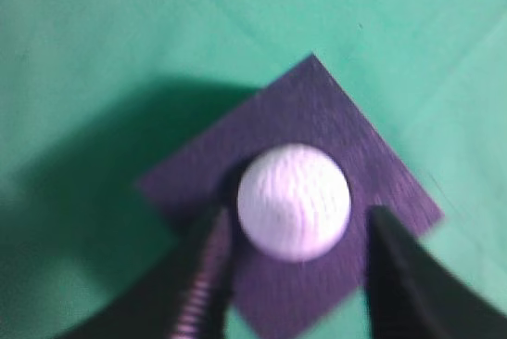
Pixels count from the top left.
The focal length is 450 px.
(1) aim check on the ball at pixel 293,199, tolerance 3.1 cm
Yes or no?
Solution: Yes
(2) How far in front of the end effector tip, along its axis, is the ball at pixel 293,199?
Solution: 1.8 cm
